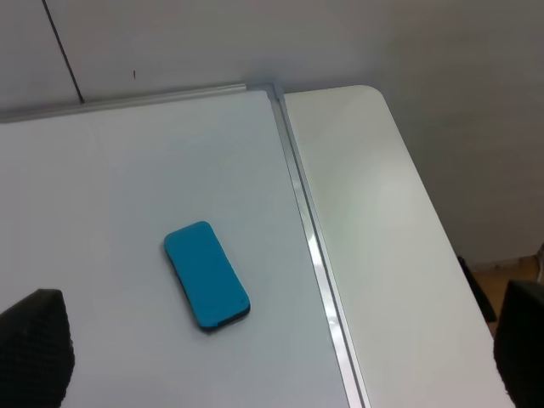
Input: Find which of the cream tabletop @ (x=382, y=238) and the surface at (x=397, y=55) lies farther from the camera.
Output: surface at (x=397, y=55)
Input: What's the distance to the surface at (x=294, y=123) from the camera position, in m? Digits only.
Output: 0.66
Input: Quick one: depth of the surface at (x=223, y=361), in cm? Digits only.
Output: 47
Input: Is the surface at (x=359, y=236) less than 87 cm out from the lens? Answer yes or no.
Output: yes
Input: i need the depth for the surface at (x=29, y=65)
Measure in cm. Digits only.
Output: 60
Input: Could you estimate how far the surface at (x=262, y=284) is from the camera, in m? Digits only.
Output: 0.52
